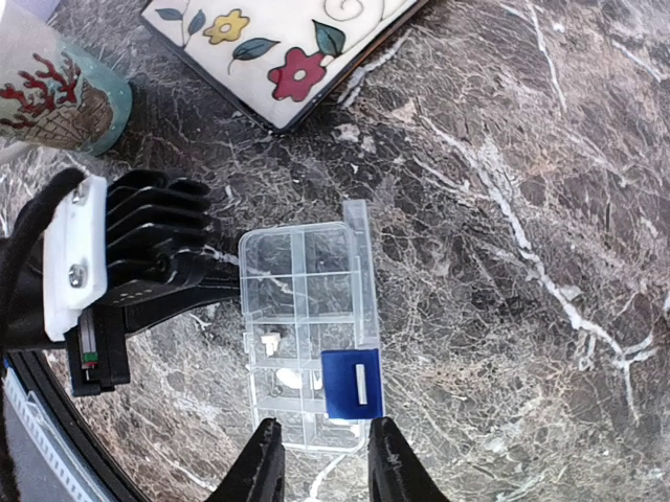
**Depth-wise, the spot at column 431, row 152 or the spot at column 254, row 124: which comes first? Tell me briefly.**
the spot at column 431, row 152

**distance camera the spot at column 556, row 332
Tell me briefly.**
Close to 16.5 centimetres.

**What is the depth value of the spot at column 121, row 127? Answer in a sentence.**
Its depth is about 24.8 centimetres.

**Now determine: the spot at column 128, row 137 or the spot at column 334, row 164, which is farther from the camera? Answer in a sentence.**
The spot at column 128, row 137 is the farther one.

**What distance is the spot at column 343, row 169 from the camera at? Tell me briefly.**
20.1 centimetres.

